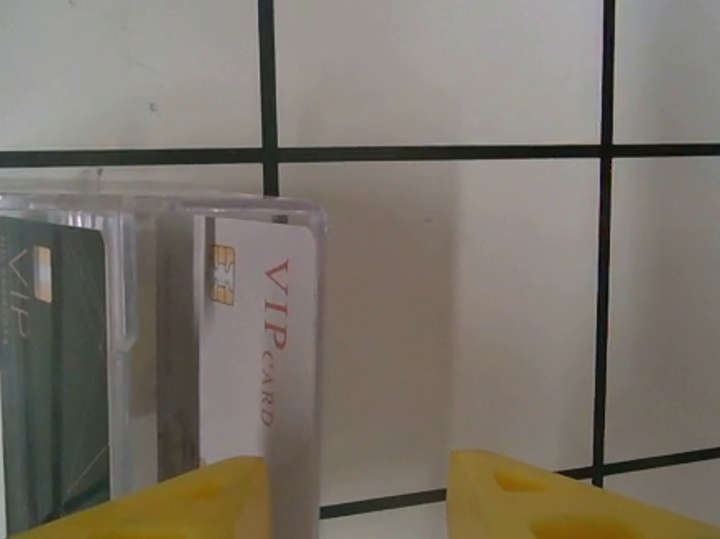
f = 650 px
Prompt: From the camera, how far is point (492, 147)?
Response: 7.2in

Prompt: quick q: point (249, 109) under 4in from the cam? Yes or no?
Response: no

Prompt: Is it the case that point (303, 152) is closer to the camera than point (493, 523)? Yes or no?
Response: no

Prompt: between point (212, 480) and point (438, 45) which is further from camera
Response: point (438, 45)

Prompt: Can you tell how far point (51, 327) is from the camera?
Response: 6.0in

